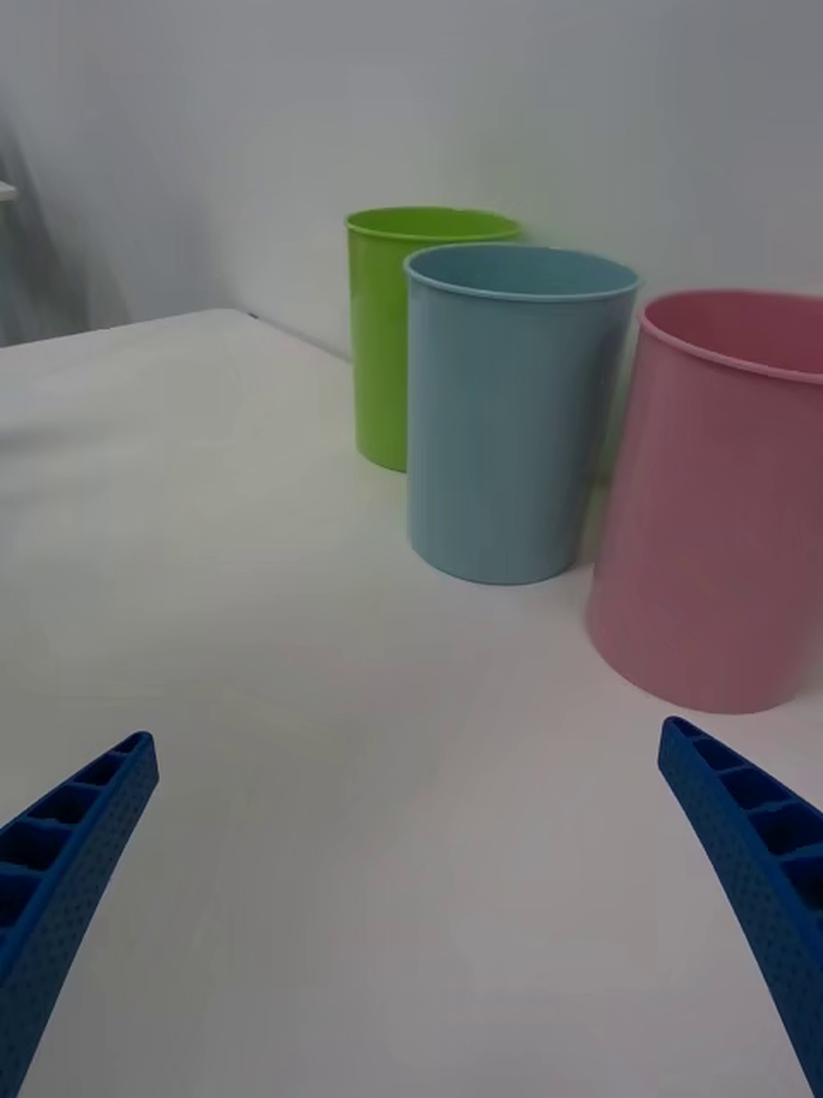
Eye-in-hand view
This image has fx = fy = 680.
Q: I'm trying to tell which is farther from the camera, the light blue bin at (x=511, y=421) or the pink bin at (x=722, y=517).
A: light blue bin
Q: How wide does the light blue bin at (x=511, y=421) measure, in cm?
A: 14.6
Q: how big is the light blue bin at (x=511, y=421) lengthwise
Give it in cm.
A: 26.9
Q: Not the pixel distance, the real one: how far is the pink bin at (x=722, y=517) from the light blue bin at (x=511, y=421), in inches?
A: 6.1
